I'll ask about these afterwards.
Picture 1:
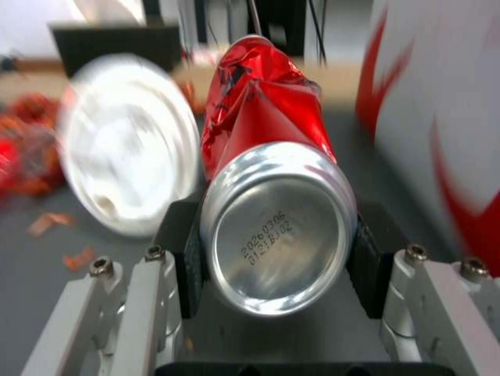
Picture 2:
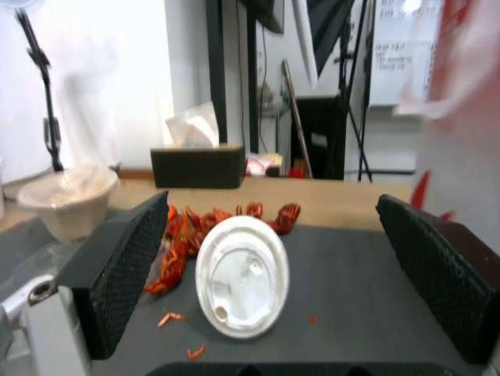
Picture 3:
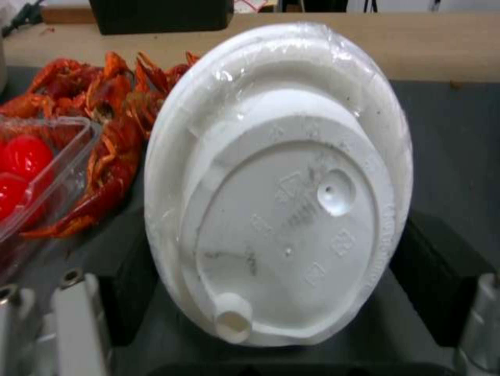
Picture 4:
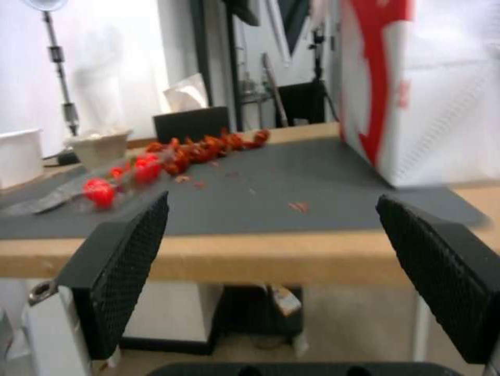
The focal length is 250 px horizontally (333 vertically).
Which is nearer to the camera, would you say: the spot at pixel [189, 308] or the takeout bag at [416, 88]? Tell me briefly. The closer one is the takeout bag at [416, 88].
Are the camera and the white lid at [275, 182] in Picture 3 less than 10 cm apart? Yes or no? Yes
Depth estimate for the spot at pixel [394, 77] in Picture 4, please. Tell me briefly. Roughly 26.6 cm.
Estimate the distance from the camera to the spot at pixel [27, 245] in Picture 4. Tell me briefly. About 29.8 cm.
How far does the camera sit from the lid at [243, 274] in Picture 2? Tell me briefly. Roughly 23.4 cm.
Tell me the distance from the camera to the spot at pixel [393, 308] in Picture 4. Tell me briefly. It's 124.1 cm away.
